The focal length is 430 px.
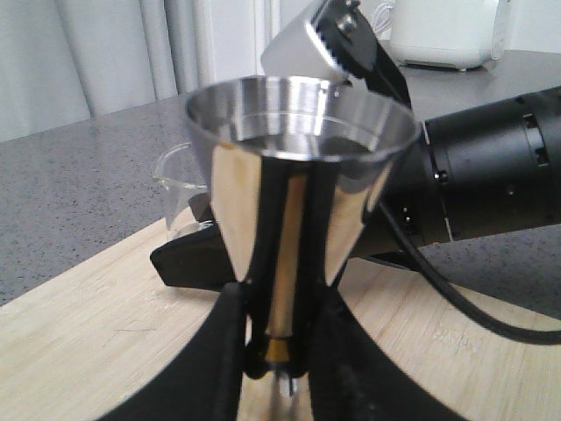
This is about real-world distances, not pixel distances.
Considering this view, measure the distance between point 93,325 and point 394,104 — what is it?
0.19m

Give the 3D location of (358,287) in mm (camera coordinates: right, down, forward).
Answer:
(44, 53, 243)

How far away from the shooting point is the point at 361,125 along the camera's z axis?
0.10 metres

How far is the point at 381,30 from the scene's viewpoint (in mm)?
997

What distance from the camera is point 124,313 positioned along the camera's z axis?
0.23 meters

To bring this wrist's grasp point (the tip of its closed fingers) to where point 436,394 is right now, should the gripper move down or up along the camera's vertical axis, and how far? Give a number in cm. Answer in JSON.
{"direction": "down", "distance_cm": 5.1}

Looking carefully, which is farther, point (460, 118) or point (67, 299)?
point (67, 299)

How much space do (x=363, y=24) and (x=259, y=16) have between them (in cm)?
68.7

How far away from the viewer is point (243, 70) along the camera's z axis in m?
0.81

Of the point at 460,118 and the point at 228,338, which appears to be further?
the point at 460,118

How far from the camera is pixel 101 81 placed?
609 mm

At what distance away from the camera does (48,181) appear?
0.41 m

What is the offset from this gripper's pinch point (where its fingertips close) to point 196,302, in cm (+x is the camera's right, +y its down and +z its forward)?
(-4.5, 2.6, 11.7)

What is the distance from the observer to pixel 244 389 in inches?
2.71

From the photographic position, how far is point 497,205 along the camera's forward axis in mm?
170

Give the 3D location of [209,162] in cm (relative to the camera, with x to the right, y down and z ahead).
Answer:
(-1.2, -0.5, 7.4)

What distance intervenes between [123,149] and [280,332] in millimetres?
441

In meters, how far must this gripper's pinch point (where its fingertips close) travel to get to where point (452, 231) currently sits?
0.10

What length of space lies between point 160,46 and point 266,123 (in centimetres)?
62.3

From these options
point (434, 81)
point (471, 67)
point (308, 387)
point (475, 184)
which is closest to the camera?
point (308, 387)

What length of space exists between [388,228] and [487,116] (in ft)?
0.20

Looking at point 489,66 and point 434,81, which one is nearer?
point 434,81

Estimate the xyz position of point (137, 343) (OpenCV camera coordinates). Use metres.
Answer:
(-0.069, 0.072, 0.208)

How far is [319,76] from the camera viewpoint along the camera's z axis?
0.510 ft

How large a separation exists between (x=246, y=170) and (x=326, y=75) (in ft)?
0.32

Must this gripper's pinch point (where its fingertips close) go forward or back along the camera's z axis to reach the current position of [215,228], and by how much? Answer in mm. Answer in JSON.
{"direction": "forward", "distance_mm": 88}

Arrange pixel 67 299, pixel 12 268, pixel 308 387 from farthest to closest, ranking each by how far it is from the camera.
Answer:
pixel 12 268, pixel 67 299, pixel 308 387
